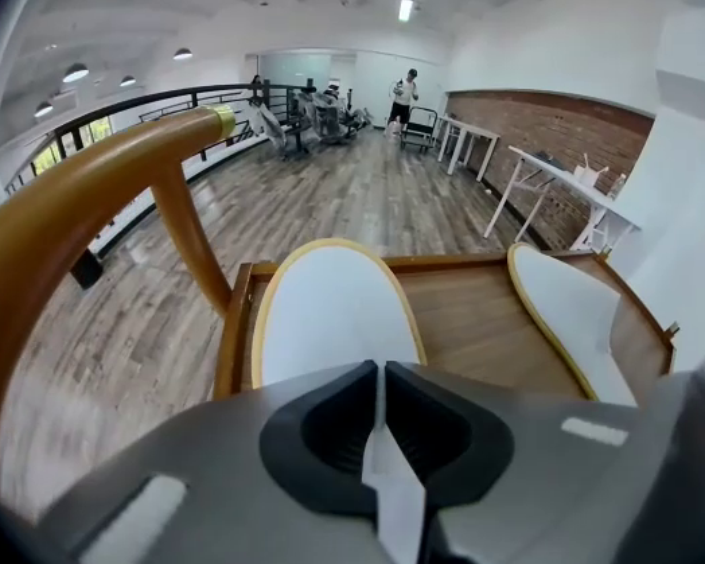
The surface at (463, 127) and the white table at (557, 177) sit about 2.2 m from each other.
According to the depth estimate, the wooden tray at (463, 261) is 0.2 m from the camera.
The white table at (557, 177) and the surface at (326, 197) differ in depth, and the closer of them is the white table at (557, 177).
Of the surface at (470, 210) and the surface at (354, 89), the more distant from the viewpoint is the surface at (354, 89).
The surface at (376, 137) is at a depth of 3.8 m.
